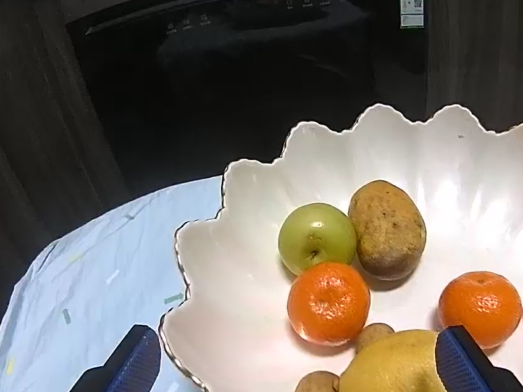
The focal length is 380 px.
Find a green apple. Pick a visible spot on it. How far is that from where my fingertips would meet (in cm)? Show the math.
Where the fingertips would meet: at (296, 323), depth ~ 13.1 cm
Green apple: at (317, 236), depth ~ 21.9 cm
Forward = object depth - fingertip depth = 21.9 - 13.1 = 8.8 cm
Right of the fingertips ~ 1.2 cm
Down from the fingertips ~ -2.8 cm
Total distance = sqrt(forward**2 + right**2 + down**2) = sqrt(8.8**2 + 1.2**2 + (-2.8)**2) = 9.3 cm
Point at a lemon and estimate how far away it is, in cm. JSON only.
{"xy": [392, 387], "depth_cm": 13.9}
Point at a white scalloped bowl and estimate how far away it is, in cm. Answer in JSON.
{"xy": [517, 189], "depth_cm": 25.1}
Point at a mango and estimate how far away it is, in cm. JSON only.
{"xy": [387, 229], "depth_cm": 22.8}
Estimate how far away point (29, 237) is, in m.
0.422
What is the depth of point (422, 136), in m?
0.282
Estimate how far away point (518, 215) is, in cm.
24.9
